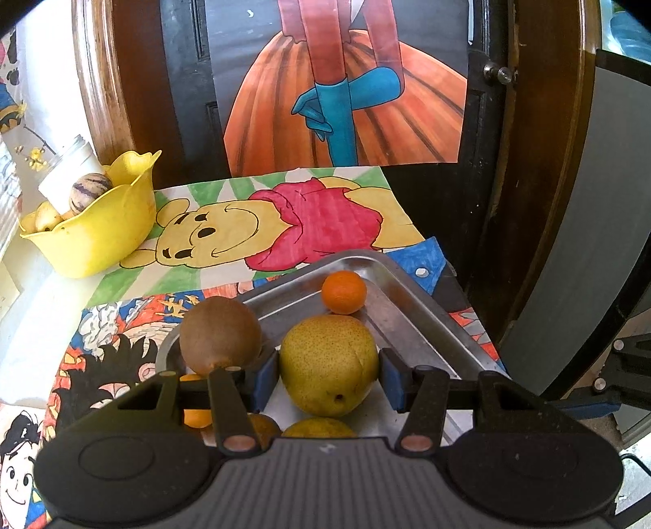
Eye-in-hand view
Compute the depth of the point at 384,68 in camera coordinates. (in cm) I'd estimate 53.9 cm.
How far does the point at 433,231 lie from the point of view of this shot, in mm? About 871 mm from the camera.
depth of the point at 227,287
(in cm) Estimated at 26.1 cm.
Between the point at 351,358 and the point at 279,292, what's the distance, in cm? Approximately 11.7 cm.
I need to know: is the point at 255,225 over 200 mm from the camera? Yes
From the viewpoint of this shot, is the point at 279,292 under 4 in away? No
